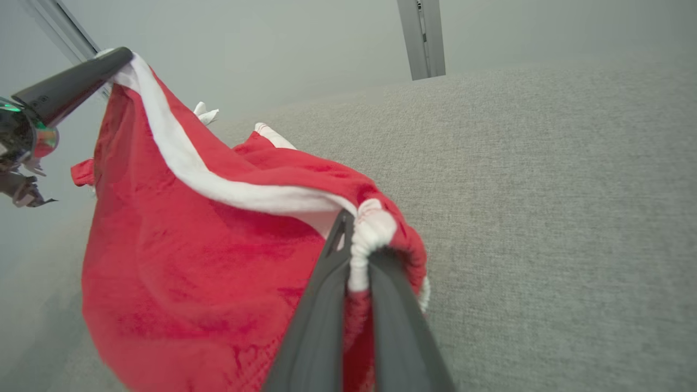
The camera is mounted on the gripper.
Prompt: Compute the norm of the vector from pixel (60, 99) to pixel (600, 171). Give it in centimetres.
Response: 34.7 cm

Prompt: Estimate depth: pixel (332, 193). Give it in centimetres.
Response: 10.7 cm

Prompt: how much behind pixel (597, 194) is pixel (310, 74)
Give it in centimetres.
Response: 55.7 cm

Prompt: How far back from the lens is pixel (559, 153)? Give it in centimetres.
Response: 16.3 cm

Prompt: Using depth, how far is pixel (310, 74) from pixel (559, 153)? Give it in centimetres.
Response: 64.3 cm

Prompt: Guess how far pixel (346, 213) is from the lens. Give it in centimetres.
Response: 10.0 cm

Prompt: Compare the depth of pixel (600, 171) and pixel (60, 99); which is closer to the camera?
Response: Pixel (600, 171)

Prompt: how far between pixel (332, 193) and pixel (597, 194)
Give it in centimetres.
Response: 13.8 cm

